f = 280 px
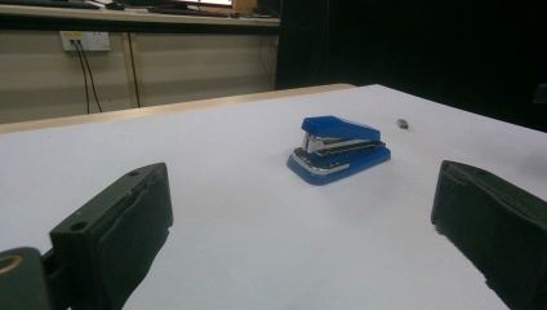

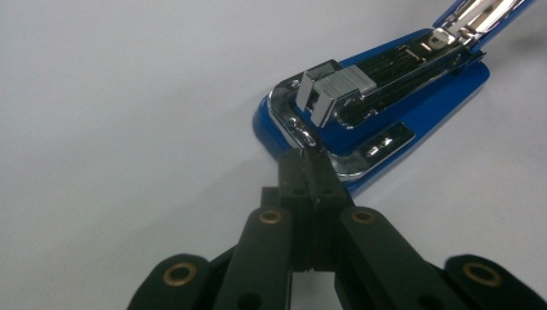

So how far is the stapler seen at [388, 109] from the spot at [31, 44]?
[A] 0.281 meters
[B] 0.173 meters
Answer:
[B]
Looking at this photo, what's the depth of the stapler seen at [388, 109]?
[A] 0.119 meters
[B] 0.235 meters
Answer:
[A]
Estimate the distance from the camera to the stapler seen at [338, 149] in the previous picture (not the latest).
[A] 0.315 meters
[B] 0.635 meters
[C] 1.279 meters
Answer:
[A]
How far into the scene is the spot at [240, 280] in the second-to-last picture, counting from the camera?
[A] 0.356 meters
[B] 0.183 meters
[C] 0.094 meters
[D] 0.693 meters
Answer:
[B]
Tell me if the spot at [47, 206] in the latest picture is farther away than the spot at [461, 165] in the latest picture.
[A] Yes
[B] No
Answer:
[B]
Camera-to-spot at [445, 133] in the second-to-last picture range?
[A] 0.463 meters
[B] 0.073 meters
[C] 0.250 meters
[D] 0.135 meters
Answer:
[A]
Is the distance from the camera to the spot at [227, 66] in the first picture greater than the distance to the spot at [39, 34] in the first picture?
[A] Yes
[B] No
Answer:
[A]
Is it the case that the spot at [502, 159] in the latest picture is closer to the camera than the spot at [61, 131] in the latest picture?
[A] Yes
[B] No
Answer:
[B]
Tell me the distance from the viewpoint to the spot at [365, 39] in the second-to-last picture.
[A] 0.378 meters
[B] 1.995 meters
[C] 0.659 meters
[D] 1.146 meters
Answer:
[D]
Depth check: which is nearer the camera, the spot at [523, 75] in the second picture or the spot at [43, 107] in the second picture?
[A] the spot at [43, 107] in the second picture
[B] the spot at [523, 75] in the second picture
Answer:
[A]
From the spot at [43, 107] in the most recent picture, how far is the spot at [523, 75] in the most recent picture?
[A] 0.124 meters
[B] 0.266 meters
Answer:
[B]
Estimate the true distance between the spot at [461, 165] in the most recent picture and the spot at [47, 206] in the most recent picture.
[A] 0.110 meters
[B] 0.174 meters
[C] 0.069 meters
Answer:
[B]
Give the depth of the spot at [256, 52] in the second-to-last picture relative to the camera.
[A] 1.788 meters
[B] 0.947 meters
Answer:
[A]
